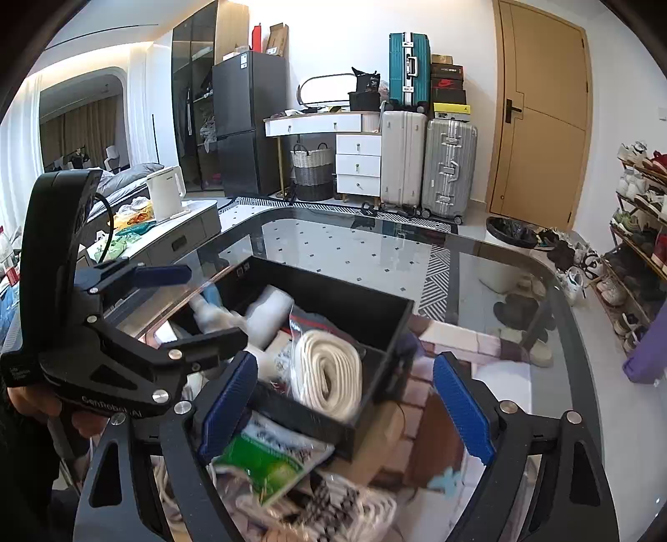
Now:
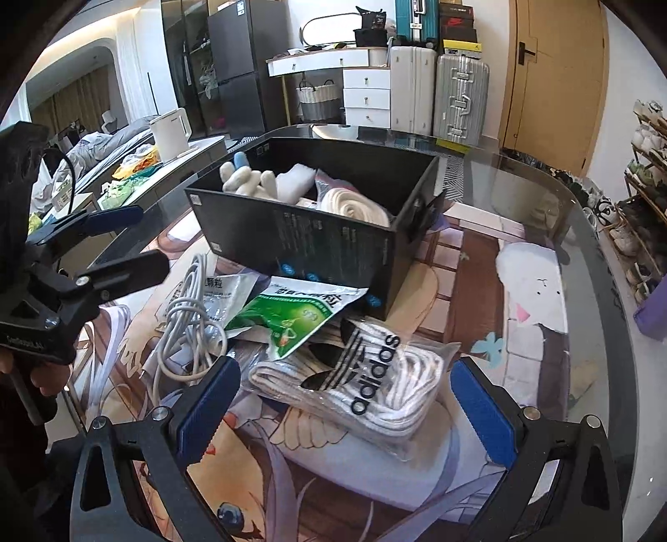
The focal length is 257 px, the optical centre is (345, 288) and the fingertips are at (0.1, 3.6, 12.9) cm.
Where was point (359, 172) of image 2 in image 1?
[337, 300]
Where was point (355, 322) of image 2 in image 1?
[323, 474]
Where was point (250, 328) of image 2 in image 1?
[234, 470]
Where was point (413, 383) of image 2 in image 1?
[368, 526]
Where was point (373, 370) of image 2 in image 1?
[336, 515]
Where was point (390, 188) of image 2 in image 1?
[364, 325]
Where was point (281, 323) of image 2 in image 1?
[260, 478]
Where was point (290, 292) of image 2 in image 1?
[268, 440]
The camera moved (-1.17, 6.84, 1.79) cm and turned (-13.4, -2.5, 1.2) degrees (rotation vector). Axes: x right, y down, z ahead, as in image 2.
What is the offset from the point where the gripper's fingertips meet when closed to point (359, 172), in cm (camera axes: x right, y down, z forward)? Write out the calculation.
Match in image 1: (337, 300)
Lens distortion: too large to triangulate
Estimated depth ~ 22.0 cm
Right of the camera ~ 1.3 cm
Down from the camera ~ -10.7 cm
From the fingertips = (right, down, depth) - fingertips = (1.3, -10.7, 22.0) - (0.1, 3.6, 12.9) = (1.2, -14.3, 9.1) cm
If I closed now, would that point be between the fingertips? no
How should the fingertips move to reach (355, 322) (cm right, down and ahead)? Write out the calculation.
Match in image 1: (323, 474)
Lens distortion: too large to triangulate
Estimated depth ~ 14.0 cm
Right of the camera = (x - centre x) * depth / focal length = (355 - 345) * 14.0 / 257 = 0.5 cm
Down from the camera = (y - centre y) * depth / focal length = (322 - 288) * 14.0 / 257 = 1.9 cm
From the fingertips = (right, down, depth) - fingertips = (0.5, 1.9, 14.0) - (0.1, 3.6, 12.9) = (0.4, -1.7, 1.1) cm
If I closed now, would that point be between the fingertips? maybe
